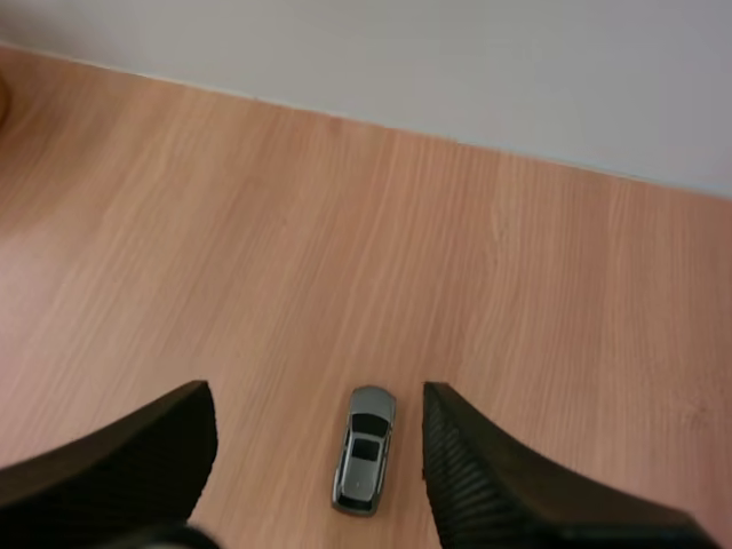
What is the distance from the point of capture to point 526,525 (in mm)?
60

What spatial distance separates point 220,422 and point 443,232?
18.8 centimetres

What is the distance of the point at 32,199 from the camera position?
1.059 ft

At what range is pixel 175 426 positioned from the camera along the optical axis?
0.101 m

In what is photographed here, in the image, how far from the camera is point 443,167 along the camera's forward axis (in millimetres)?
332

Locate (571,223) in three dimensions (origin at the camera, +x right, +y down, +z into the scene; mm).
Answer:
(143, -39, 311)

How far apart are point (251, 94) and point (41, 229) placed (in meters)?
0.185

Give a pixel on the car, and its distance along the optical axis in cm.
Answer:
[364, 448], 23.2 cm

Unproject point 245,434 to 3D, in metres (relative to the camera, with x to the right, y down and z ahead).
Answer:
(-0.071, 0.090, 0.256)

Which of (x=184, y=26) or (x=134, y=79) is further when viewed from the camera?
(x=134, y=79)

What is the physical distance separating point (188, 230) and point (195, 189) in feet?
0.114

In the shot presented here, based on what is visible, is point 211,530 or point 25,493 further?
point 211,530

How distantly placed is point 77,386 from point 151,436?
0.733 ft

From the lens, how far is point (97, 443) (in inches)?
3.24

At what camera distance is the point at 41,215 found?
1.040 ft

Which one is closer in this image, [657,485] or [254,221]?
[657,485]

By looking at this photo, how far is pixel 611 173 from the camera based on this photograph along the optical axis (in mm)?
327

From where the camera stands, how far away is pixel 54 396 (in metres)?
0.265
